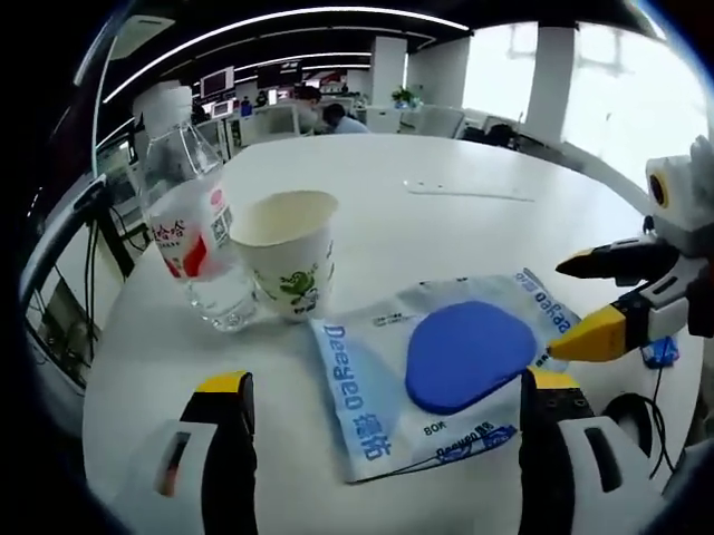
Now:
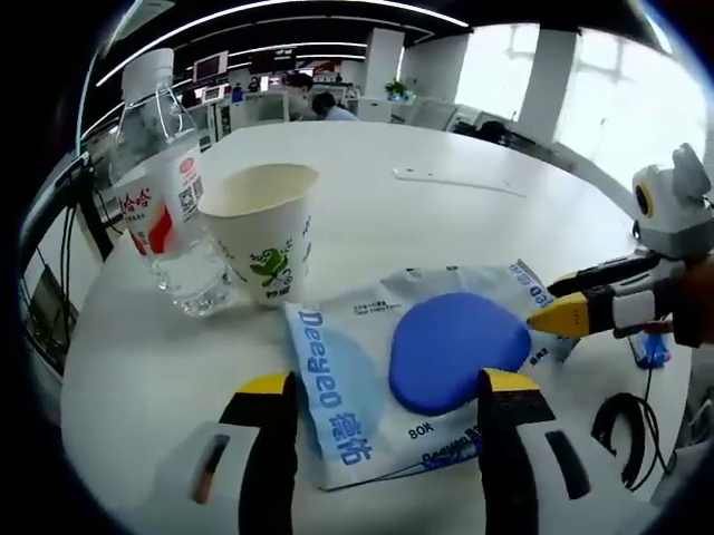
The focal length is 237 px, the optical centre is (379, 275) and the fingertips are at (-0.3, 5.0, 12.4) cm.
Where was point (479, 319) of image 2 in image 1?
[487, 325]
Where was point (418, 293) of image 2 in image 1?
[431, 304]
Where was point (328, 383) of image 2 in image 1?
[352, 388]
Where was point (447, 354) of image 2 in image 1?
[458, 359]
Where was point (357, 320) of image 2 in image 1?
[376, 331]
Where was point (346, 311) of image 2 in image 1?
[366, 324]
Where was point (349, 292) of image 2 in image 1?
[369, 306]
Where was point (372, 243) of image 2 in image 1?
[387, 258]
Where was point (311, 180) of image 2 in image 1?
[333, 207]
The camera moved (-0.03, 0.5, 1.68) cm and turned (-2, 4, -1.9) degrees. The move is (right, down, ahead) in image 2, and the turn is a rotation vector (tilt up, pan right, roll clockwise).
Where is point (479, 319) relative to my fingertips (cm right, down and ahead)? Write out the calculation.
Match in image 1: (487, 325)
Lens distortion: too large to triangulate
Depth by eye ≈ 15.4 cm
Right of the camera ≈ 7.0 cm
Down from the camera ≈ 3.1 cm
Offset = (right, down, depth) - fingertips = (7.0, 3.1, 15.4) - (-0.3, 5.0, 12.4) = (7.3, -1.9, 3.0) cm
If I closed now, would that point be between the fingertips? no
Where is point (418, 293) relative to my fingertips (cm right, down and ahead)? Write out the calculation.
Match in image 1: (431, 304)
Lens distortion: small
With the camera's turn undone = (431, 304) rotated by (2, -4, 1.9) degrees = (413, 297)
Parallax in x = 413 - 418 = -5 px, too small to triangulate
Depth by eye ≈ 16.6 cm
Right of the camera = (x - centre x) × depth / focal length = (418 - 379) × 16.6 / 237 = 2.7 cm
Down from the camera = (y - centre y) × depth / focal length = (293 - 275) × 16.6 / 237 = 1.3 cm
Offset = (right, down, depth) - fingertips = (2.7, 1.3, 16.6) - (-0.3, 5.0, 12.4) = (3.0, -3.7, 4.2) cm
If I closed now, would that point be between the fingertips? no
